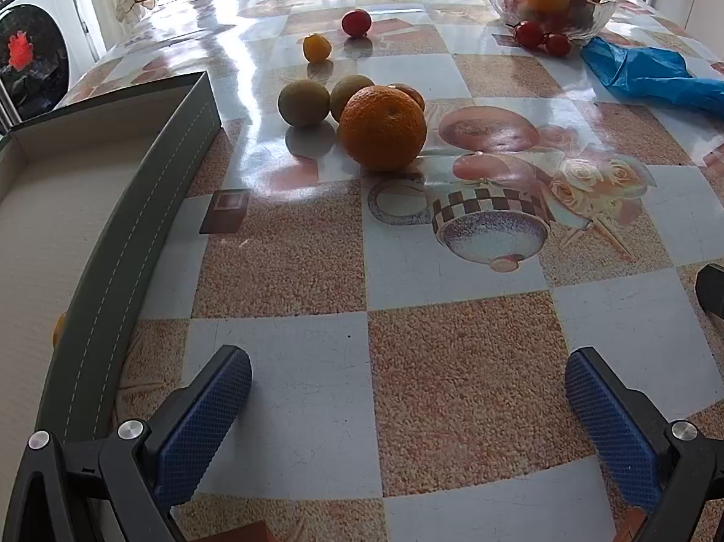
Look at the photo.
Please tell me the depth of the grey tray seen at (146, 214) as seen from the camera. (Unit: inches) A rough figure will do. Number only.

5

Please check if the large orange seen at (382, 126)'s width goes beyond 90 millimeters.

no

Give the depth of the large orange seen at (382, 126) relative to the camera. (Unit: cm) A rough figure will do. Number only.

15

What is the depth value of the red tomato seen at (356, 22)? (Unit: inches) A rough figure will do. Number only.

10

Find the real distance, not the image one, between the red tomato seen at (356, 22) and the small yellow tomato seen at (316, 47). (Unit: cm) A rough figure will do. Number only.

5

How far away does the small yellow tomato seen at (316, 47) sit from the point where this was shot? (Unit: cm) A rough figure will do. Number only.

23

